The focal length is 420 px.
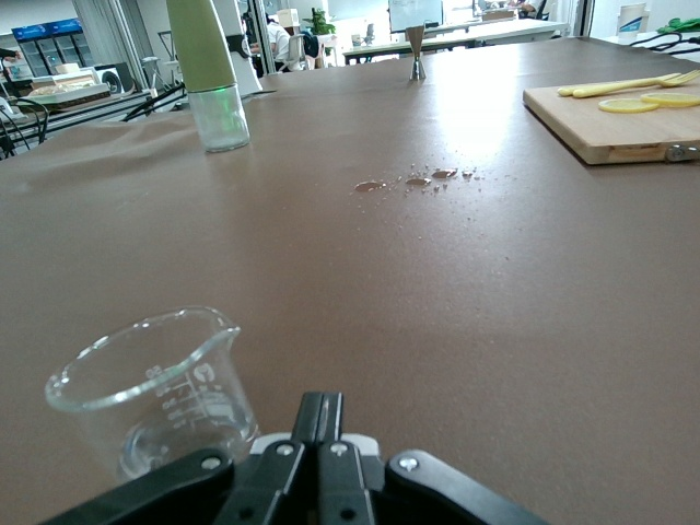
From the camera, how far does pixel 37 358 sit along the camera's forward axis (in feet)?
0.741

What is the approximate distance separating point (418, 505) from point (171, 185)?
0.472m

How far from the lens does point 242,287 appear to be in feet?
0.872

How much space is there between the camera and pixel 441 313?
21.7cm

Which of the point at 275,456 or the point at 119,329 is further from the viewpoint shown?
the point at 119,329

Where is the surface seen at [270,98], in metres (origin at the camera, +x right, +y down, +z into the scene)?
(-0.203, -0.409, 1.042)

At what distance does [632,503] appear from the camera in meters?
0.125

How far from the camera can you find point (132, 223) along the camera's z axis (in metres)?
0.392

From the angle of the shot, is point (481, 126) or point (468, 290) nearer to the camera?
point (468, 290)

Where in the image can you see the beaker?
(154, 389)

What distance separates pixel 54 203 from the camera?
18.95 inches

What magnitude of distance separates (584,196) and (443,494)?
0.294 m

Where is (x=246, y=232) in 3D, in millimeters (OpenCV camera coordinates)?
(-86, -26, 341)

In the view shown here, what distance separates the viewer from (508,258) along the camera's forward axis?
256 millimetres

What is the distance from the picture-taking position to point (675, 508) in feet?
0.404

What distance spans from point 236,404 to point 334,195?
0.813 feet

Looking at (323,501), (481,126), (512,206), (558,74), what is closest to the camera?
(323,501)

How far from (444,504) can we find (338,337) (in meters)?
0.121
